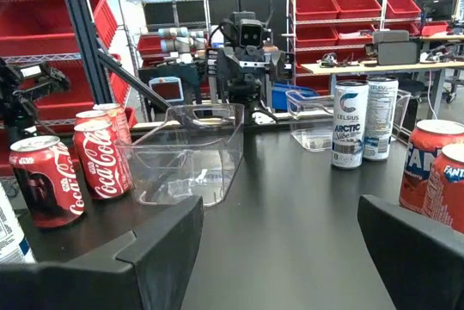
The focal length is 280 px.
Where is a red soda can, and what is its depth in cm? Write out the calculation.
Pixel: (94, 138)
Endpoints: (91, 122), (111, 197)
Size in pixels = sqrt((111 - 91)^2 + (197 - 122)^2) = 78 px
True size: about 12.8 cm
Depth = focal length * true size / size in pixels = 280 * 12.8 / 78 = 45.9 cm
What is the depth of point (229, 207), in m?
0.429
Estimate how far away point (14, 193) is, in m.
0.500
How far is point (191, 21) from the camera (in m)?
3.235
